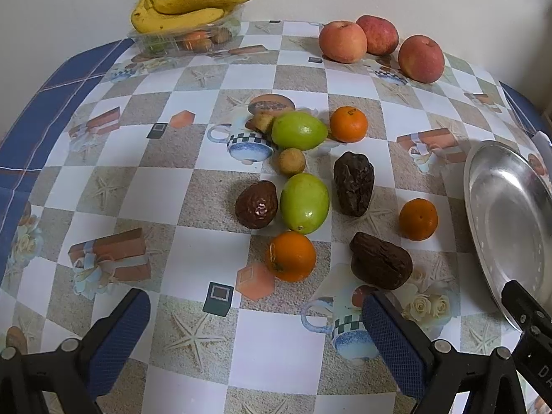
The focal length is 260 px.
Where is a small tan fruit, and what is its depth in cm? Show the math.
Pixel: (291, 161)
Edge pixels: (278, 166), (304, 157)
Span in pixels = sqrt((304 - 278)^2 + (166 - 157)^2) = 28 px
Physical span: about 2.5 cm
Distance = focal length * physical span / span in pixels = 260 * 2.5 / 28 = 23.2 cm
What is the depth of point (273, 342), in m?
0.170
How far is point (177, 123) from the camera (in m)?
0.272
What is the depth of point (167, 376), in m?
0.162
